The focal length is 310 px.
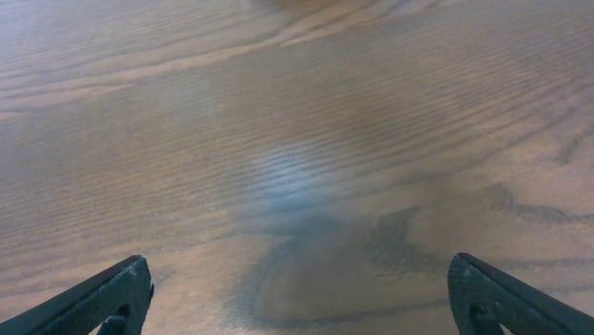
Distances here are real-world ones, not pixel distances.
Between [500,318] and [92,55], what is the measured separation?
0.37 meters

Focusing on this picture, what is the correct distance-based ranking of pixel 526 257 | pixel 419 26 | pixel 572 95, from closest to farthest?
pixel 526 257, pixel 572 95, pixel 419 26

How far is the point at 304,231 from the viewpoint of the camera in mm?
192

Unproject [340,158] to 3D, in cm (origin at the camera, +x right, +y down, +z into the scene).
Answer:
(3.1, -0.6, 21.6)

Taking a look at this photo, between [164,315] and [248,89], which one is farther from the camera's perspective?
[248,89]

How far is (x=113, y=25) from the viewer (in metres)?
0.33

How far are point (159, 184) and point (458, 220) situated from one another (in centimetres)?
20.1

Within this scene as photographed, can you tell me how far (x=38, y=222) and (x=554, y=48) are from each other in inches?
16.34

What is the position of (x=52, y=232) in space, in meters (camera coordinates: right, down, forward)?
(-0.169, 0.045, 0.211)

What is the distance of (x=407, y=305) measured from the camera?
166 millimetres

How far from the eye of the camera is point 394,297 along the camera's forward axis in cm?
16.9

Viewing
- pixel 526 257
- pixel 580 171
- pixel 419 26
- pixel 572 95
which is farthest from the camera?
pixel 419 26

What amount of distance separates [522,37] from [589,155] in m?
0.12

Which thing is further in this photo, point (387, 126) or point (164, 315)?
point (387, 126)

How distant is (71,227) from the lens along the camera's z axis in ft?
0.69

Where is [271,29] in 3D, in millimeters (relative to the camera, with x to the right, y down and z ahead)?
(-25, -134, 296)

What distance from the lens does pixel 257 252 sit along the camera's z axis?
0.19 meters

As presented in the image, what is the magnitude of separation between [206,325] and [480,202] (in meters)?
0.18

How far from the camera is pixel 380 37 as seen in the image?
0.899 ft

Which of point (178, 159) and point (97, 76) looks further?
point (97, 76)

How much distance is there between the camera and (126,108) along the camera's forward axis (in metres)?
0.26

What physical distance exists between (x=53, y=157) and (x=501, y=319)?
302 mm

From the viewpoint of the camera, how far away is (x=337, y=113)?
237 mm
